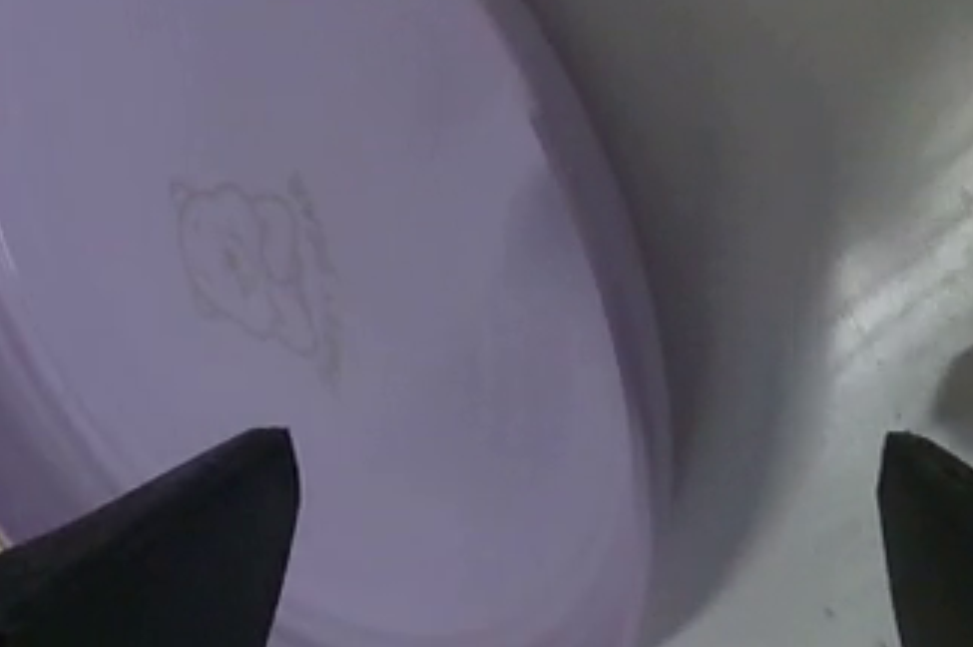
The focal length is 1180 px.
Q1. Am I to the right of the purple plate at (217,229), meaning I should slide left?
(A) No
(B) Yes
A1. B

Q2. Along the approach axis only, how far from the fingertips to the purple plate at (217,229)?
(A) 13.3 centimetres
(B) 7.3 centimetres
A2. B

